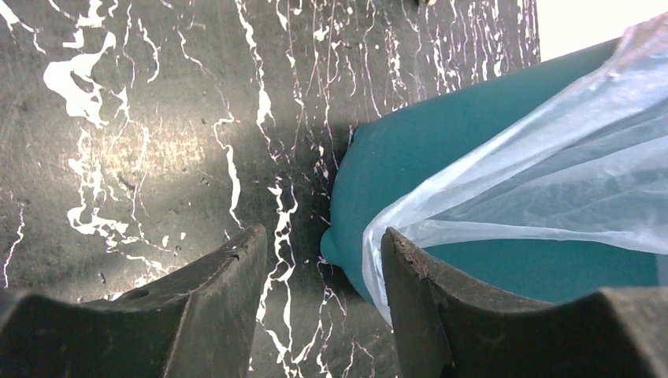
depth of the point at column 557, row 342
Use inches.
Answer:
It's about 1.6 inches away.
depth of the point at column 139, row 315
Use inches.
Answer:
It's about 2.0 inches away.
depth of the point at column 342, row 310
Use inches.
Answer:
It's about 13.0 inches away.
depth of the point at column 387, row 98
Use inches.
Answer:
It's about 15.1 inches away.
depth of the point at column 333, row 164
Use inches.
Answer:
It's about 12.9 inches away.
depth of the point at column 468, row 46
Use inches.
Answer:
It's about 20.3 inches away.
